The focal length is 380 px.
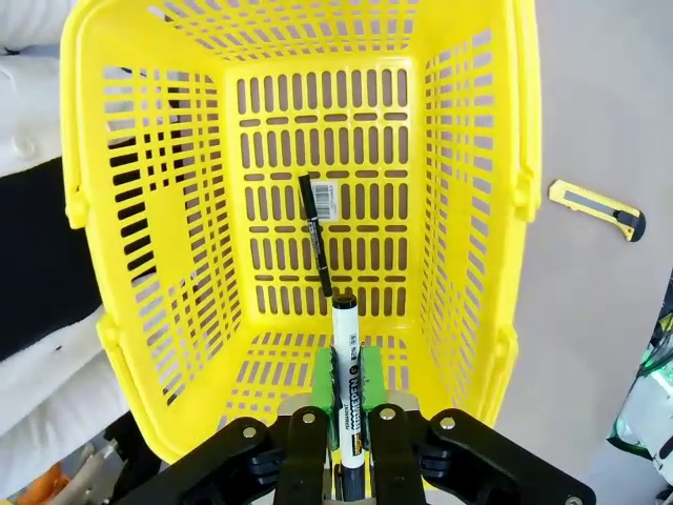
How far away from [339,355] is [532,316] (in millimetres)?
340

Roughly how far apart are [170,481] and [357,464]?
0.083 meters

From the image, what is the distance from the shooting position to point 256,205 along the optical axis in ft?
1.229

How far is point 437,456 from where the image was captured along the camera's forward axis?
0.305ft

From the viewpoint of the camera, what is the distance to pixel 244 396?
12.91 inches

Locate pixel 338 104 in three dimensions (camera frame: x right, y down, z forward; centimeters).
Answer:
(0.3, -14.0, 33.4)

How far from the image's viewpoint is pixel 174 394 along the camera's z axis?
28.1 centimetres

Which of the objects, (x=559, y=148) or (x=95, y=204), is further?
(x=559, y=148)

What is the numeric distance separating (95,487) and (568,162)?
221.0 centimetres

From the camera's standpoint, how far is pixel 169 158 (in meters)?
0.268

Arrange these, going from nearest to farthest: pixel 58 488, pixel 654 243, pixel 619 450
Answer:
pixel 654 243 < pixel 619 450 < pixel 58 488

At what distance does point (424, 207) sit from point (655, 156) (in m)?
0.290

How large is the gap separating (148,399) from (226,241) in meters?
0.176

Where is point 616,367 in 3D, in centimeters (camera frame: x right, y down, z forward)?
(38.7, 15.3, 40.5)

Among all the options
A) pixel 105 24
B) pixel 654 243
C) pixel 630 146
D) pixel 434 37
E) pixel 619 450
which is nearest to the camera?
pixel 105 24

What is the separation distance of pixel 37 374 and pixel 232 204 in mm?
261

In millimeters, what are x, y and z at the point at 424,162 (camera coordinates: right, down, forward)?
(82, -86, 336)

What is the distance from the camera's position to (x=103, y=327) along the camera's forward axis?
21.4 centimetres

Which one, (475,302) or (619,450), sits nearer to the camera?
(475,302)

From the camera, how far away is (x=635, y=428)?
52.9 centimetres

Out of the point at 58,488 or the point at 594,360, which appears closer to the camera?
the point at 594,360

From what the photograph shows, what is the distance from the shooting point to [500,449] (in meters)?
0.084

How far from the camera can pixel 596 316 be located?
38.2cm
